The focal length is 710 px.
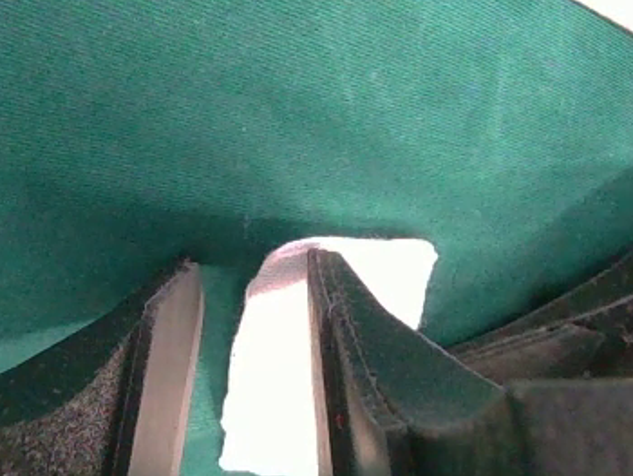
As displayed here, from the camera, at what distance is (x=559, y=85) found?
16.1cm

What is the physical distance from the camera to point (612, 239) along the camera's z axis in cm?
20.8

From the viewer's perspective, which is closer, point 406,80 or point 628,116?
point 406,80

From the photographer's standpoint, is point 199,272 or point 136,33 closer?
point 136,33

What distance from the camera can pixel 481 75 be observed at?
148mm

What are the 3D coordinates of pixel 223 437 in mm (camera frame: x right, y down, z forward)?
(-24, 50, 182)

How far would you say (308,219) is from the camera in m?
0.151

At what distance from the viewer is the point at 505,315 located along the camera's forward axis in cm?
20.8

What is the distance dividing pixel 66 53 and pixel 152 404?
0.055 meters

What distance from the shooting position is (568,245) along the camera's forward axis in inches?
7.87

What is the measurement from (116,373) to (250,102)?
0.060 m

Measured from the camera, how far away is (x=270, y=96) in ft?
0.422

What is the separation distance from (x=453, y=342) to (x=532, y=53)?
8.8cm

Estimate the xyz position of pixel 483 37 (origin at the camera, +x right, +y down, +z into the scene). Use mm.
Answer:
(34, -41, 143)

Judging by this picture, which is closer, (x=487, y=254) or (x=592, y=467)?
(x=592, y=467)

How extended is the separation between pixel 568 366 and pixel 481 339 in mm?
25

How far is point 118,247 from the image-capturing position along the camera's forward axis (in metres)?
0.134

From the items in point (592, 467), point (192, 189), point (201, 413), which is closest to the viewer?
point (592, 467)

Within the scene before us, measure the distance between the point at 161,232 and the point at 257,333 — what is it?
38 millimetres

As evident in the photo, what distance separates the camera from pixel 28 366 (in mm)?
86

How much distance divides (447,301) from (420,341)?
9.7cm

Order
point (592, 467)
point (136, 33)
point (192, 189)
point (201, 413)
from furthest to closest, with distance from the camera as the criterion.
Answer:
point (201, 413) > point (192, 189) > point (136, 33) > point (592, 467)

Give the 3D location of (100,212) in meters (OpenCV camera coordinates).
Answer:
(-0.039, -0.005, 0.128)
